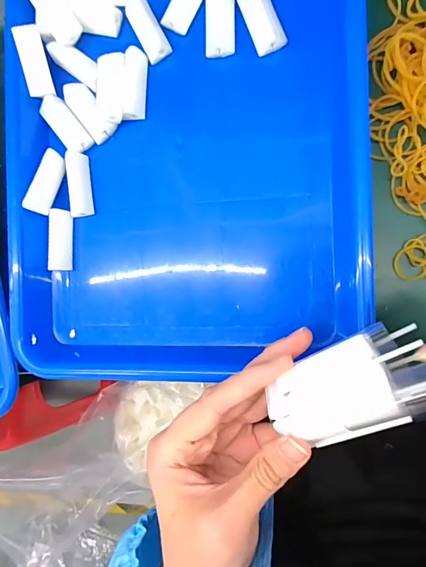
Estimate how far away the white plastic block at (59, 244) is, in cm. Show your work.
Endpoints: (59, 209), (59, 271)
Physical size ~ 4.7 cm
Apparent size = 271 - 209 = 62 px
Focal length ~ 370 px
Depth = focal length * physical size / apparent size = 370 * 4.7 / 62 = 28.0 cm
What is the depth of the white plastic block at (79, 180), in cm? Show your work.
Endpoints: (75, 151), (82, 217)
Physical size ~ 4.9 cm
Apparent size = sqrt((82 - 75)**2 + (217 - 151)**2) = 66 px
Depth = focal length * physical size / apparent size = 370 * 4.9 / 66 = 27.5 cm
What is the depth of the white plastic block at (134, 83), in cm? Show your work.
Endpoints: (135, 46), (133, 120)
Physical size ~ 5.4 cm
Apparent size = sqrt((135 - 133)**2 + (120 - 46)**2) = 74 px
Depth = focal length * physical size / apparent size = 370 * 5.4 / 74 = 27.0 cm
